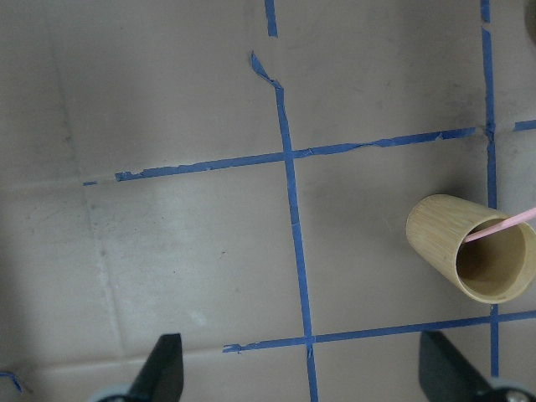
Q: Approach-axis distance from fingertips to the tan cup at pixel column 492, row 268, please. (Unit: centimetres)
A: approx. 23.5 centimetres
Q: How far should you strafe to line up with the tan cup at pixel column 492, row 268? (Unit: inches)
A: 8.5 inches to the right
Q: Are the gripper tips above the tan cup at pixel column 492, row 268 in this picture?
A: no
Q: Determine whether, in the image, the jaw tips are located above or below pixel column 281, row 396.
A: above
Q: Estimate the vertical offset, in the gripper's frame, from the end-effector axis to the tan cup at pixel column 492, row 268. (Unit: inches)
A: 1.3 inches down
